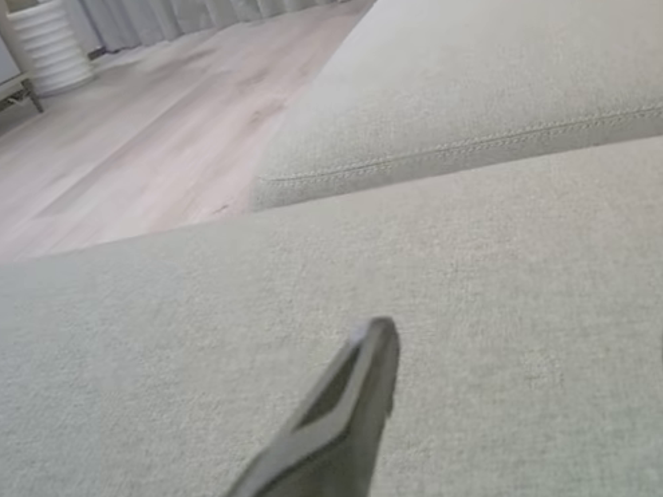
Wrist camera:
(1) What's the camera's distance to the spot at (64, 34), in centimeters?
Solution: roughly 337.4 cm
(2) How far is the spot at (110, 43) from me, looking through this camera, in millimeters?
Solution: roughly 4009 mm
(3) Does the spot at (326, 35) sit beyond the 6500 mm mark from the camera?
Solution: no
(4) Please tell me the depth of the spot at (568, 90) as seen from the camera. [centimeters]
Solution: roughly 54.8 cm
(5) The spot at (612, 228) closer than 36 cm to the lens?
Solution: yes
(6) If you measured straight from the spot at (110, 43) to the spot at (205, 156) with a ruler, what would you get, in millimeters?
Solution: roughly 2393 mm
